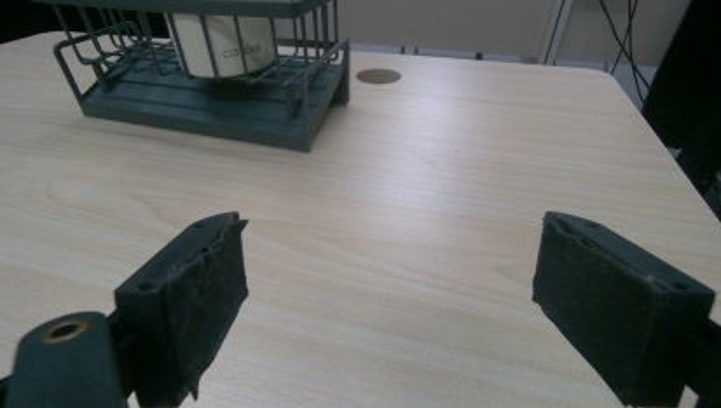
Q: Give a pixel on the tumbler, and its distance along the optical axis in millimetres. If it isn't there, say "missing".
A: (222, 49), 277 millimeters
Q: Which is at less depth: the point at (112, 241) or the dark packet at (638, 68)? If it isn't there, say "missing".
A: missing
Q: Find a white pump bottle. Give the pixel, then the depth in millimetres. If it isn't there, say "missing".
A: missing
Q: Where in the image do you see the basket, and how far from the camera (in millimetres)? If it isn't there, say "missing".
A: (212, 108), 316 millimeters
